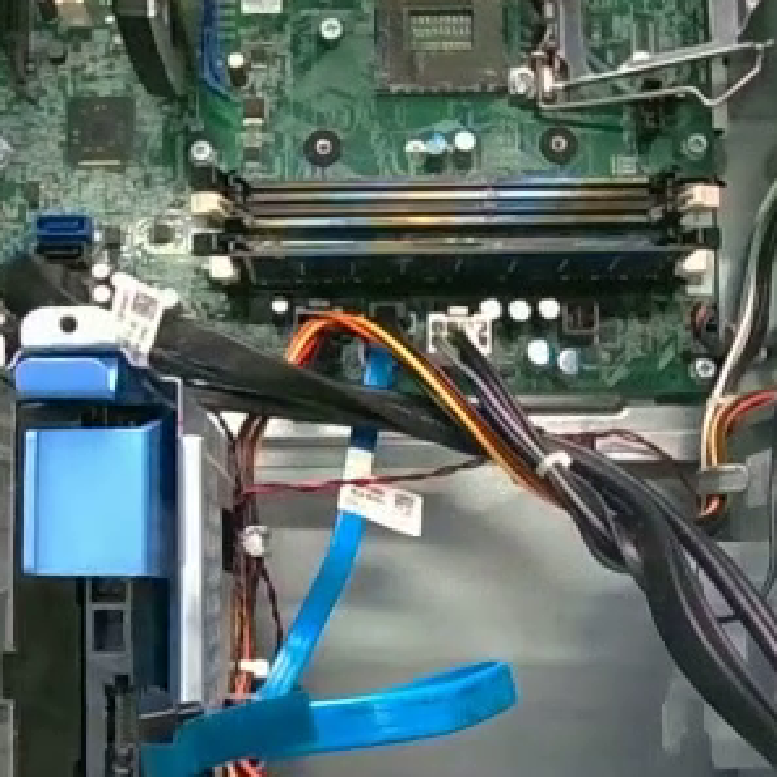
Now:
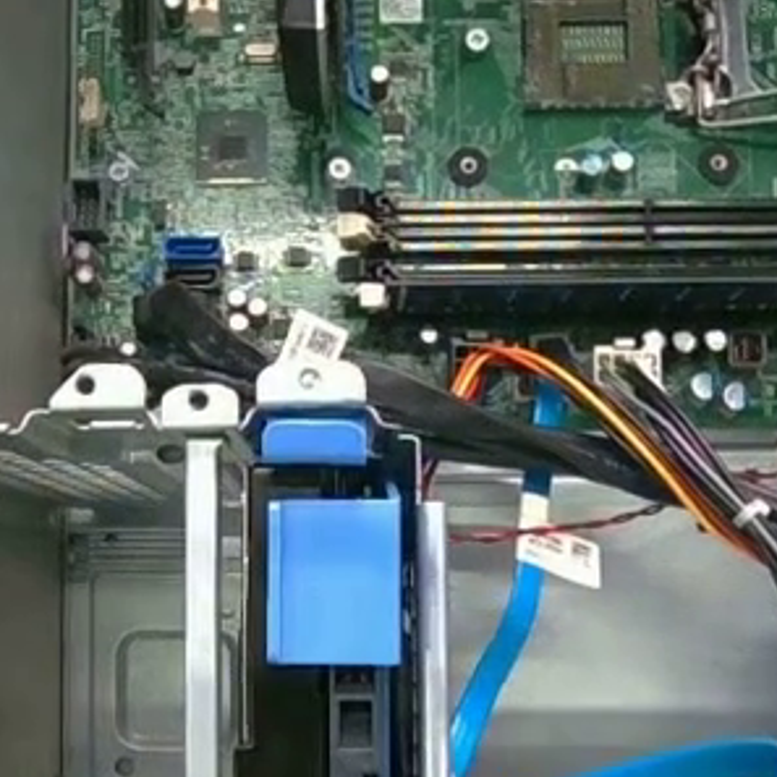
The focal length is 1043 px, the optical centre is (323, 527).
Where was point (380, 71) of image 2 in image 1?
[237, 58]
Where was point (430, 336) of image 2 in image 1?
[280, 306]
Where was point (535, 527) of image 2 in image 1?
[357, 478]
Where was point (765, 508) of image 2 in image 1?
[566, 459]
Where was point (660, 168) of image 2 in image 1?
[505, 149]
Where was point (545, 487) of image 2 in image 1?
[371, 443]
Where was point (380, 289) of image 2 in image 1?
[227, 260]
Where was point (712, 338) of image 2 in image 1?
[546, 307]
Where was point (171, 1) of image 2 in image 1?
out of view
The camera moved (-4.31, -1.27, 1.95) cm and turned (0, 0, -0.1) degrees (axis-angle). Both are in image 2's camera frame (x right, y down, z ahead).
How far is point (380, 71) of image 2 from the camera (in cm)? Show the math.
Match in image 1: (237, 58)
Lens distortion: small
Without the rotation = (237, 58) rotated by (0, 0, 0.1) degrees = (238, 58)
Shift in x = 238 - 380 = -142 px
Pixels from centre = 238 - 323 = -85 px
Depth = (focal length × move right - pixels from centre × move ahead) / shift = (1043 × (-4.31) - (-85) × 1.95) / (-142) = (-4495.33 - (-165.75)) / (-142) = -4329.58 / (-142) = 30.5 cm
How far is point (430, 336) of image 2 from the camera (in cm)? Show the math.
Match in image 1: (280, 306)
Lens distortion: small
Without the rotation = (280, 306) rotated by (0, 0, 0.1) degrees = (280, 306)
Shift in x = 280 - 430 = -150 px
Pixels from centre = 280 - 323 = -43 px
Depth = (focal length × move right - pixels from centre × move ahead) / shift = (1043 × (-4.31) - (-43) × 1.95) / (-150) = (-4495.33 - (-83.85)) / (-150) = -4411.48 / (-150) = 29.4 cm
